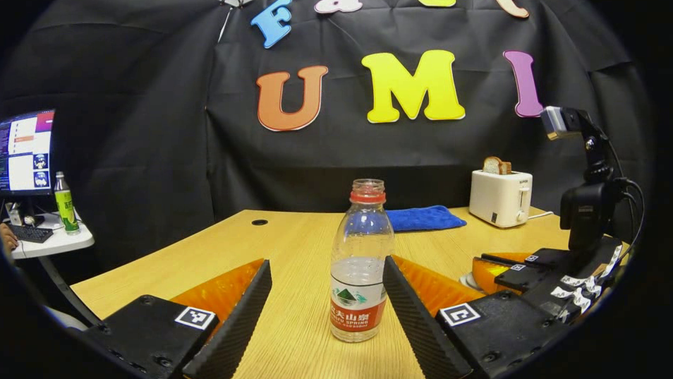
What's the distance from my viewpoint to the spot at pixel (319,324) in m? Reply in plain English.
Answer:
About 0.24 meters from the camera.
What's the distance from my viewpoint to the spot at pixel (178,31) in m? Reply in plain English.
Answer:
About 0.57 meters from the camera.
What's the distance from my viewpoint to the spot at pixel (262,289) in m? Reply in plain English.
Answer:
About 0.12 meters from the camera.
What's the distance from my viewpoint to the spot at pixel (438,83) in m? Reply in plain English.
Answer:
About 0.61 meters from the camera.
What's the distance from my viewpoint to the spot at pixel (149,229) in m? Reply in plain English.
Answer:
About 0.61 meters from the camera.
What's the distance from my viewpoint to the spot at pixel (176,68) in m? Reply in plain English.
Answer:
About 0.62 meters from the camera.
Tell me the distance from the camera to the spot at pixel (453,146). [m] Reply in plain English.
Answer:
About 0.64 meters.
